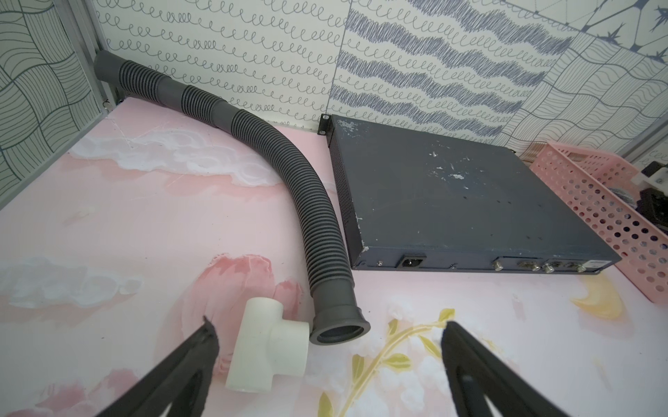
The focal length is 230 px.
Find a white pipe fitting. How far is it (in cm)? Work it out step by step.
Pixel: (272, 341)
Edge pixels: (236, 340), (306, 357)
Apparent size = √((306 - 236)² + (357 - 340)²) = 72 px
Actual size ≈ 5.8 cm
Distance = focal length · actual size / apparent size = 230 · 5.8 / 72 = 18.5 cm
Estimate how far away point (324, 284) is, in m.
0.226
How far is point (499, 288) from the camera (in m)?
0.325
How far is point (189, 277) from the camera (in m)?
0.240
